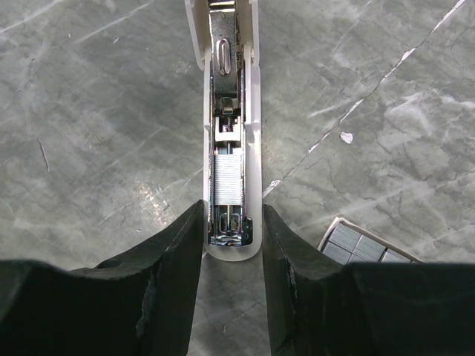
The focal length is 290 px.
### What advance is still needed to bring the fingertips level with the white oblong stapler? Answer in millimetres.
roughly 41 mm

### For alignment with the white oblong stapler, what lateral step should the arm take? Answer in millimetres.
left: 3 mm

